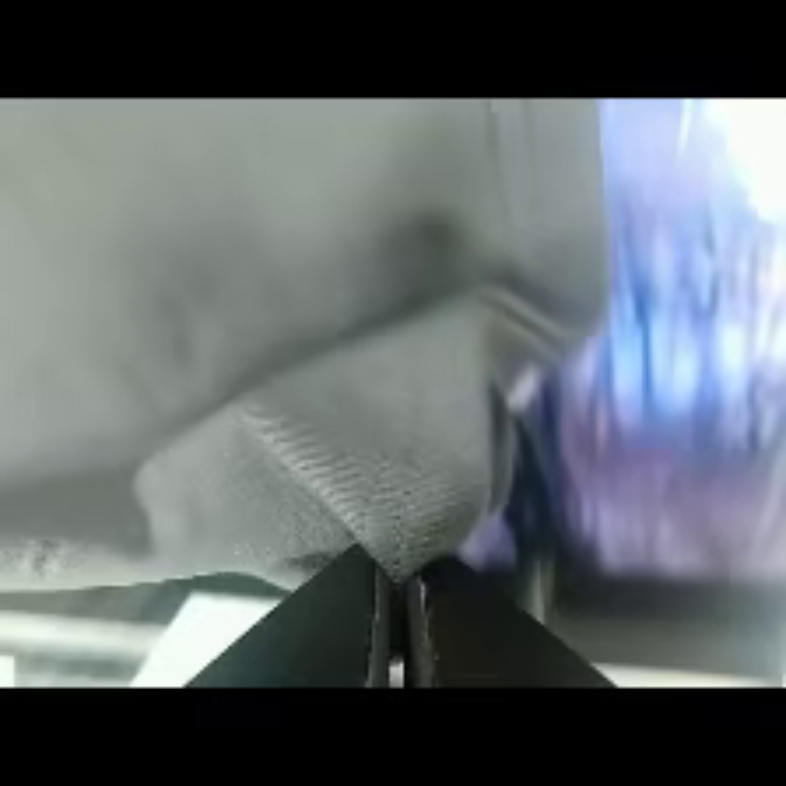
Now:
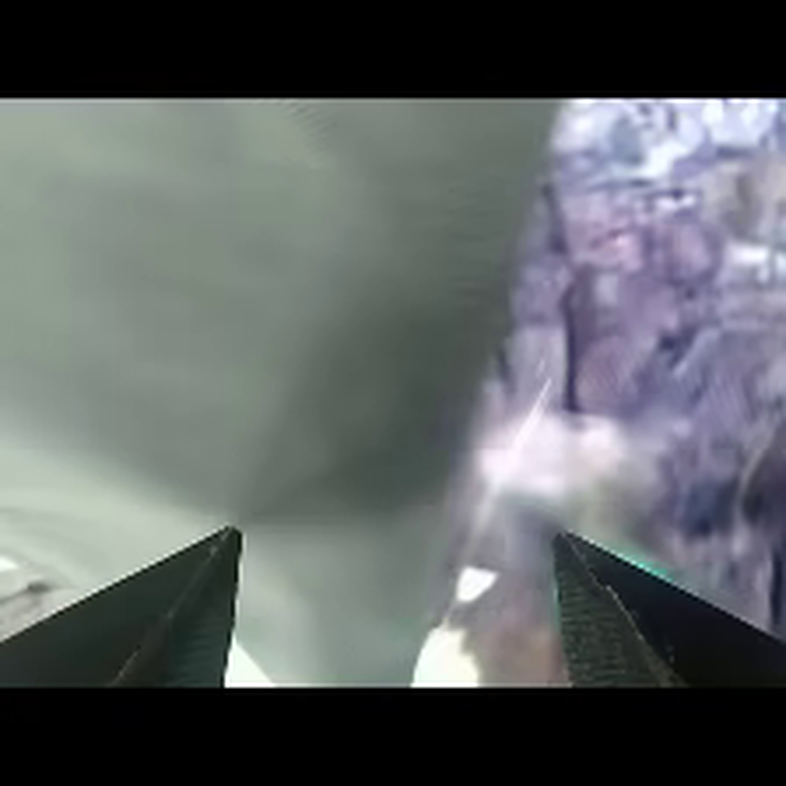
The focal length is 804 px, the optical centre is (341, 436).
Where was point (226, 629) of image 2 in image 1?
on the gripper
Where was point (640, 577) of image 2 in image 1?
on the gripper
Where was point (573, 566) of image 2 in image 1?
on the gripper
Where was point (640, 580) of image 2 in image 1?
on the gripper
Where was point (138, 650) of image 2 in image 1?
on the gripper
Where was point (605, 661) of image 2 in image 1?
on the gripper
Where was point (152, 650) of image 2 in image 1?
on the gripper
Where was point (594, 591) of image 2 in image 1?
on the gripper
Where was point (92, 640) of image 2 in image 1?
on the gripper
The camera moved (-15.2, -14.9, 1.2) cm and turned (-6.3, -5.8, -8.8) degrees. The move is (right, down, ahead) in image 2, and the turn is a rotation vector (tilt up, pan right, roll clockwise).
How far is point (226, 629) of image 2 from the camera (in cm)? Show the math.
Match in image 1: it moves with the camera, so can't triangulate
Depth by eye ≈ 15.9 cm
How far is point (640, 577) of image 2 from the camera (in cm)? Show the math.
Match in image 1: it moves with the camera, so can't triangulate
Depth by eye ≈ 13.7 cm
